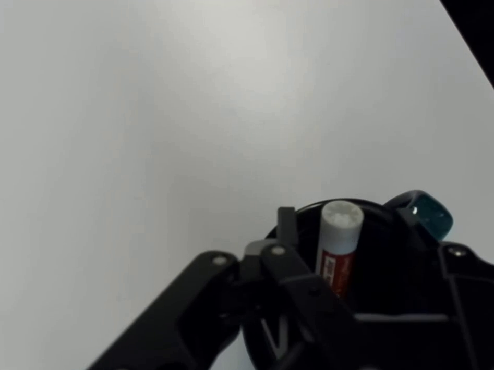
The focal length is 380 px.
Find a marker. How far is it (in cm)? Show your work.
Position in the image: (341, 218)
Edge pixels: (318, 243), (354, 251)
Span in pixels = √((354 - 318)² + (251 - 243)²) = 37 px
Physical span ≈ 1.7 cm
Depth = focal length × physical span / span in pixels = 380 × 1.7 / 37 = 17.5 cm
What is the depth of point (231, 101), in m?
0.288
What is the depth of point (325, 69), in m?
0.298
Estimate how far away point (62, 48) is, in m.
0.288
